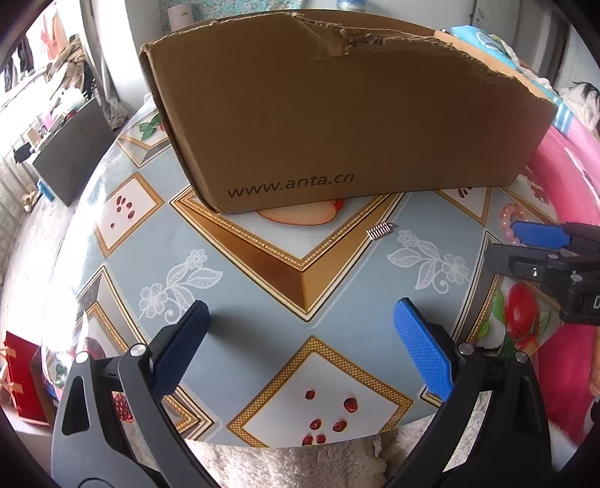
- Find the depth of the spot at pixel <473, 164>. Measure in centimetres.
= 13.3
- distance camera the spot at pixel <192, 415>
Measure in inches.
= 3.2
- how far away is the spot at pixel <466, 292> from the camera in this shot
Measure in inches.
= 4.5
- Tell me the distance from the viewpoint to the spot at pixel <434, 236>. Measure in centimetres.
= 13.6
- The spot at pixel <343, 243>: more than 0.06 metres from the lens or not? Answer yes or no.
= yes
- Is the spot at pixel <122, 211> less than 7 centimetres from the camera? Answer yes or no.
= no
